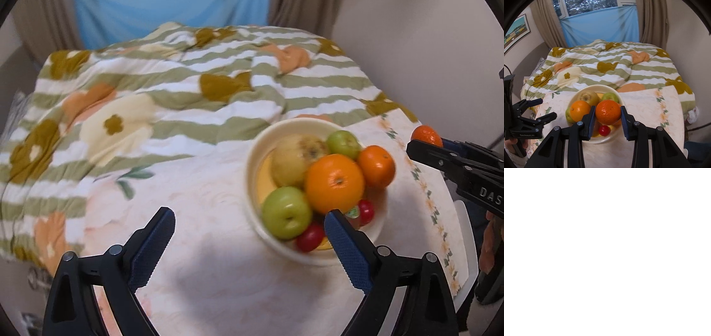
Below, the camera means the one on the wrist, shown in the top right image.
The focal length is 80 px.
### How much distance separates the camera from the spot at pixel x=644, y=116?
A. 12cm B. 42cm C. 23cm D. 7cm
C.

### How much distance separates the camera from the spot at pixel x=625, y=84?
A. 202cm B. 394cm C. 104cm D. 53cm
D.

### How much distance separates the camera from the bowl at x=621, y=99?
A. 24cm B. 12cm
A.

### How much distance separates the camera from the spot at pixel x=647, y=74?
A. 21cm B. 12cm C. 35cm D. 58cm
D.

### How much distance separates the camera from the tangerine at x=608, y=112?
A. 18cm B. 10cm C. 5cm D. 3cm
B.

